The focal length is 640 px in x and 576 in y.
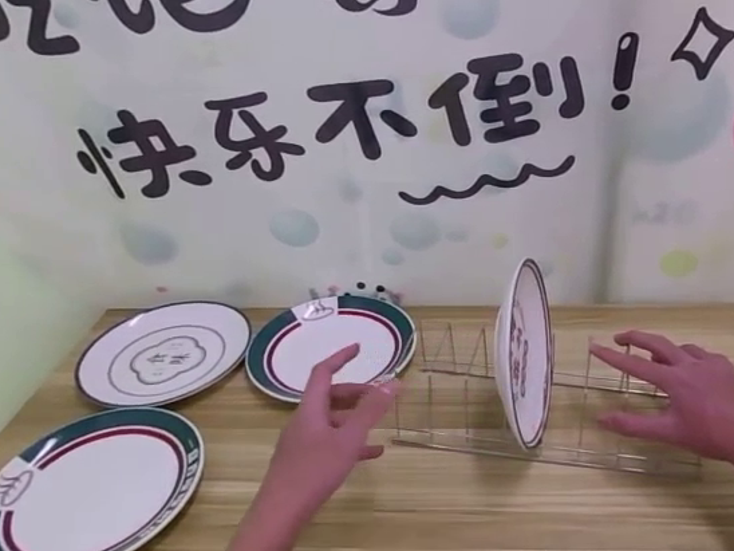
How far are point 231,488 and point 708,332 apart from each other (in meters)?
0.565

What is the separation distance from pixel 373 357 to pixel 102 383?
1.020 ft

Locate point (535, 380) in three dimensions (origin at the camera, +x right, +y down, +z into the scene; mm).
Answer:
(176, 121, 657)

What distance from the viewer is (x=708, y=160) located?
673 mm

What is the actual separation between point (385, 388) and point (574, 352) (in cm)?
31.2

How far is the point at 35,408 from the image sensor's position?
780 millimetres

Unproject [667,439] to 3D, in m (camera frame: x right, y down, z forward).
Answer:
(0.254, 0.154, 0.519)

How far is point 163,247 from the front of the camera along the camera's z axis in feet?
2.758

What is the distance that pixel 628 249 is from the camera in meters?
0.769

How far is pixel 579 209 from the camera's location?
720 mm

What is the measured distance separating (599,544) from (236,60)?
0.603 m

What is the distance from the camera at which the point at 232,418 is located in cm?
73.9

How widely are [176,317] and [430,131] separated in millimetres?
441

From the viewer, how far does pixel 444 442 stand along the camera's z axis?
25.48 inches

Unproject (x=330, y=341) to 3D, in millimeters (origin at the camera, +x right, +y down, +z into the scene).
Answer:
(-42, 88, 805)

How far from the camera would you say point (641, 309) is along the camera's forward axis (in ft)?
2.685

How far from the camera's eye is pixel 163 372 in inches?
31.79

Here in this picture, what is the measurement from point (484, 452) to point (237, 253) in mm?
409
